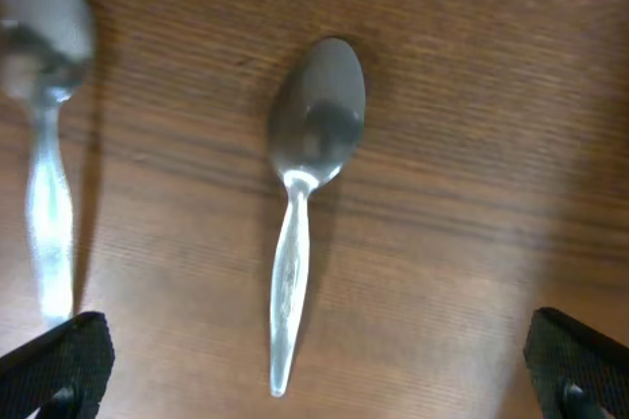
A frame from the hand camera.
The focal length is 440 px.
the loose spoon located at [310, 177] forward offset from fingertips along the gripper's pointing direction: 2.1 inches
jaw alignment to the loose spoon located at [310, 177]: 0.1 inches left and 0.4 inches up
